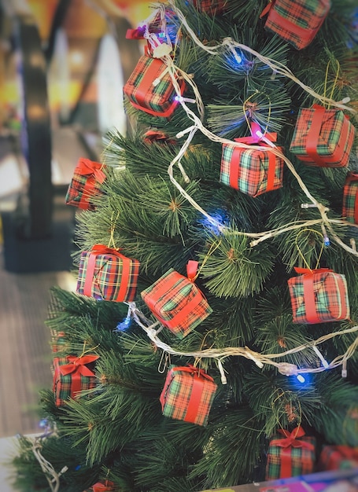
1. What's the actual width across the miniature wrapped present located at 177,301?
4.6 centimetres
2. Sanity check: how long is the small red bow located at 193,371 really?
3.7 centimetres
